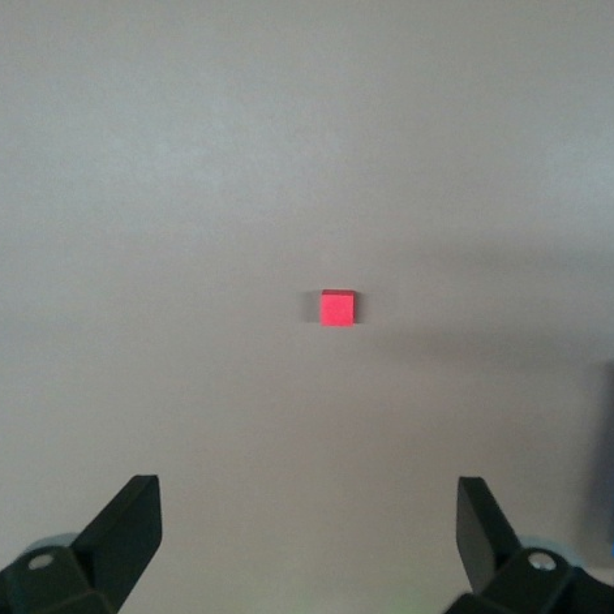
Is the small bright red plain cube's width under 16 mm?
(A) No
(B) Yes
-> (A)
